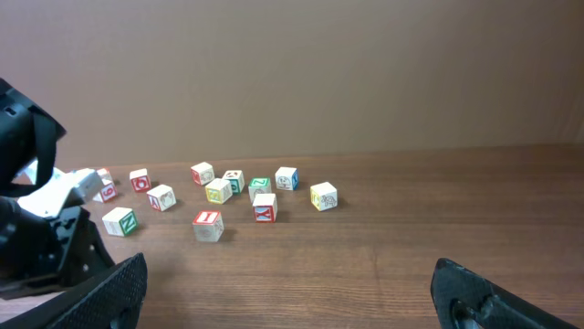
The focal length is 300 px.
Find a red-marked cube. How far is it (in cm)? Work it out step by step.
Location: (139, 175)
Opposite edges: (137, 170), (143, 191)
Size in the image = √((143 − 137)² + (191 − 170)²) = 22 px
True size ≈ 4.2 cm
Depth = focal length × true size ÷ size in the image = 300 × 4.2 ÷ 22 = 57.3 cm
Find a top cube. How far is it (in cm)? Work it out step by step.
Location: (286, 174)
Opposite edges: (276, 178), (298, 178)
Size in the image = 298 − 276 = 22 px
True size ≈ 3.9 cm
Depth = focal length × true size ÷ size in the image = 300 × 3.9 ÷ 22 = 53.2 cm
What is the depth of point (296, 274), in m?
0.337
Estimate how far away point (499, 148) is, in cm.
59.2
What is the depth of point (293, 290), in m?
0.318
